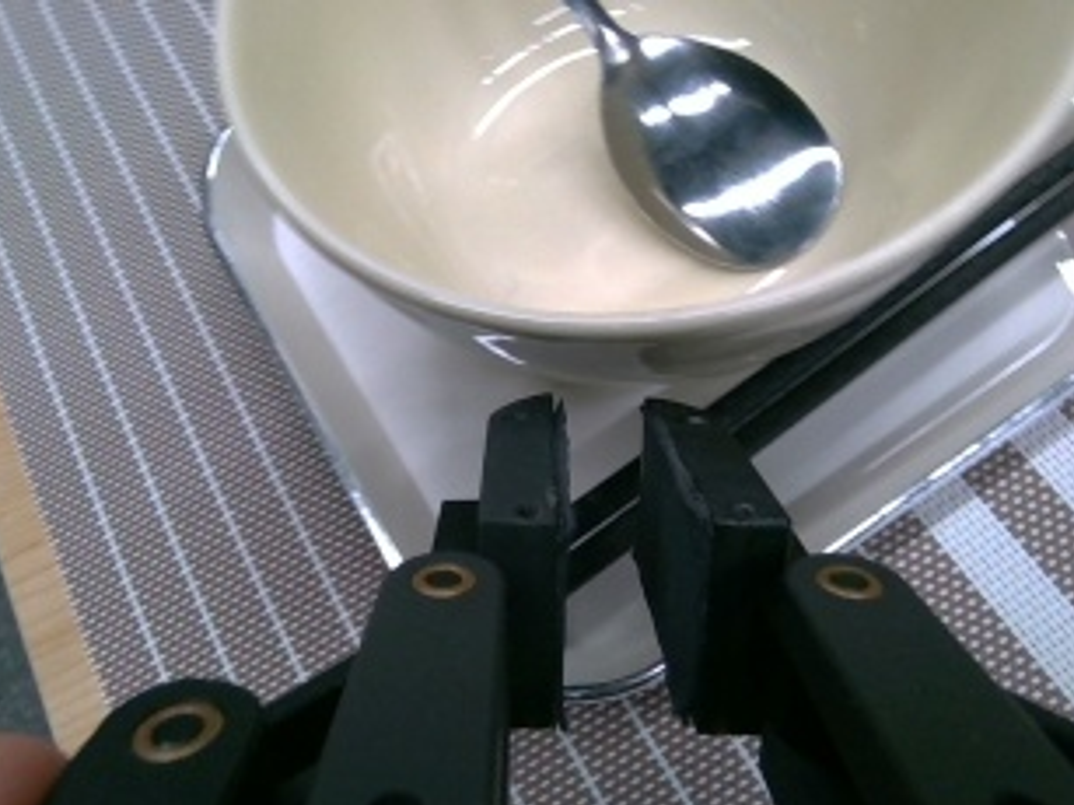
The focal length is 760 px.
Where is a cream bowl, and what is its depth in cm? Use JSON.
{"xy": [523, 264], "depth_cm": 15.5}
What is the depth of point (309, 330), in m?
0.167
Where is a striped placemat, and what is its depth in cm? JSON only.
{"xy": [106, 404], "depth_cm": 17.5}
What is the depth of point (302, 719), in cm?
6.6
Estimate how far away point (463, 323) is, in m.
0.090
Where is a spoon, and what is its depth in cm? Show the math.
Location: (715, 141)
Edges: (626, 183), (747, 61)
Span in the image = sqrt((747 - 626)**2 + (183 - 61)**2) = 172 px
True span ~ 3.0 cm
Depth = focal length * true span / span in the image = 760 * 3.0 / 172 = 13.3 cm
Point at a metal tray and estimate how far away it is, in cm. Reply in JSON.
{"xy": [1016, 362], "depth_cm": 14.2}
